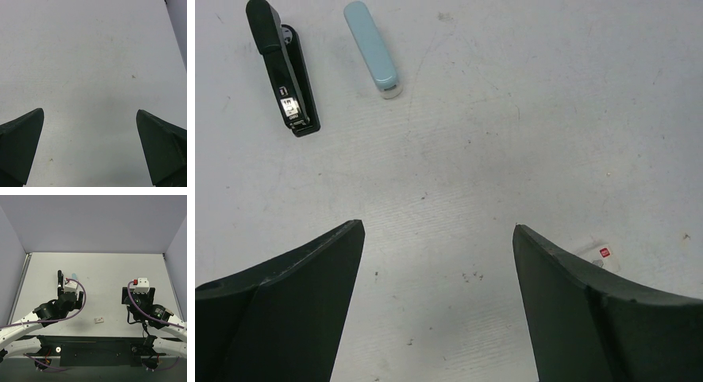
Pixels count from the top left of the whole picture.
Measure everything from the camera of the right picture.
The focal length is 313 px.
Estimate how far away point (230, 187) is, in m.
0.364
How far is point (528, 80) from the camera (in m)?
0.378
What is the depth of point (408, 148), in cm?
36.7
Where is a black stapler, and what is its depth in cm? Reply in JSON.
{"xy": [283, 71], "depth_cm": 34.4}
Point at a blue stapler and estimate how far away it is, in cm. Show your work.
Location: (372, 48)
Edge pixels: (361, 54), (384, 44)
Span in pixels = √((384 - 361)² + (54 - 44)²) = 25 px
Actual span ≈ 2.9 cm
Distance from the camera = focal length · actual span / span in pixels = 313 · 2.9 / 25 = 36.3 cm
